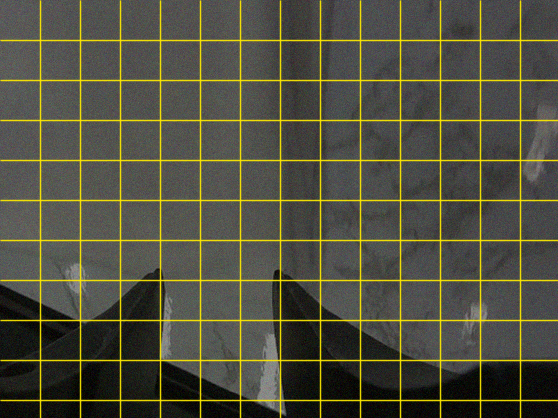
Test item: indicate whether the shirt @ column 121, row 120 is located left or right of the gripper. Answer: Confirmed: left.
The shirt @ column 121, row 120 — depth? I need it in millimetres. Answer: 226 mm or so.
